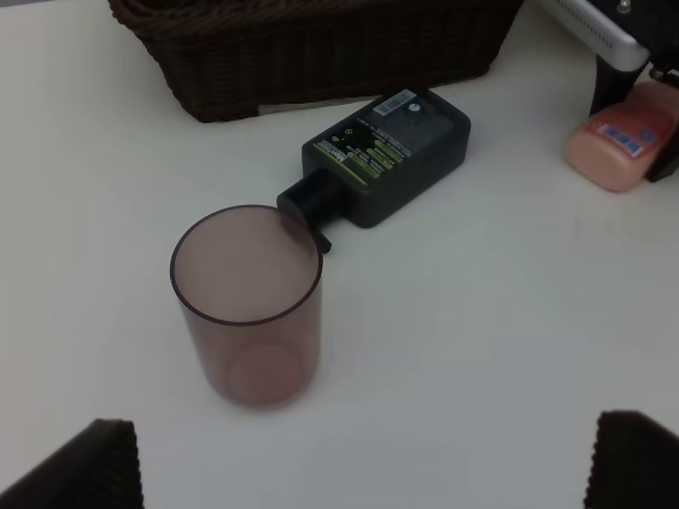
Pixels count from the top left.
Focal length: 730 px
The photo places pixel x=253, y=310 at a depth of 39.4 centimeters.
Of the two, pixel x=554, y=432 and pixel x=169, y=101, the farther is pixel x=169, y=101.
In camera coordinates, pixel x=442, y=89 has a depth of 56.1 centimeters.
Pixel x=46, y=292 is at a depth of 44.1 centimeters.
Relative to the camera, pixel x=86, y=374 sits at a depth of 40.6 centimeters.
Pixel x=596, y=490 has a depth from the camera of 12.0 centimeters.
